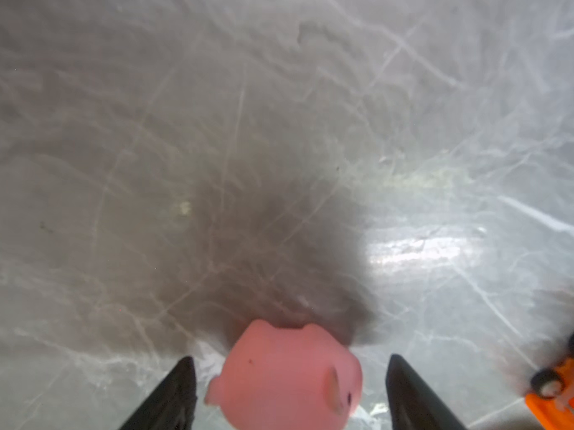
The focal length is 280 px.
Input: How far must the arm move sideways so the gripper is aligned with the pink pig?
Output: About 0.2 cm left.
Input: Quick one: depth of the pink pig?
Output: The pink pig sits about 8.0 cm away.
